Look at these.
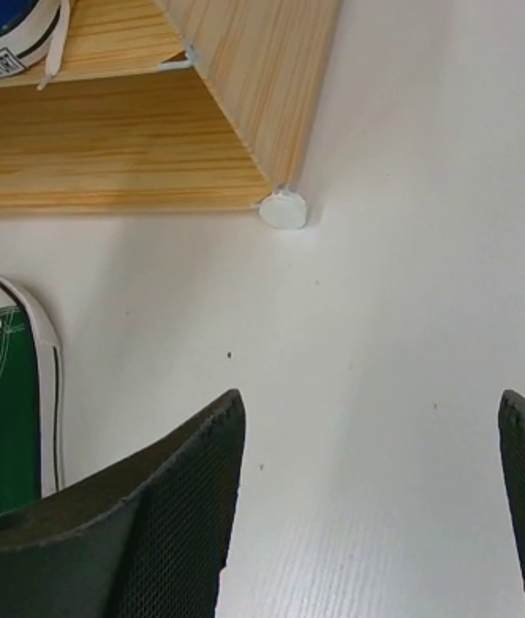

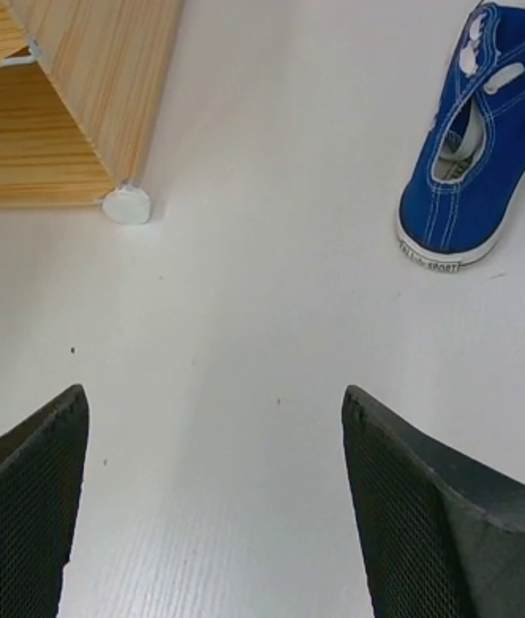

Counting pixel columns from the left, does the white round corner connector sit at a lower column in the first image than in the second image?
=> no
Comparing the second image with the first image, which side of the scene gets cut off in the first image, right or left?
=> right
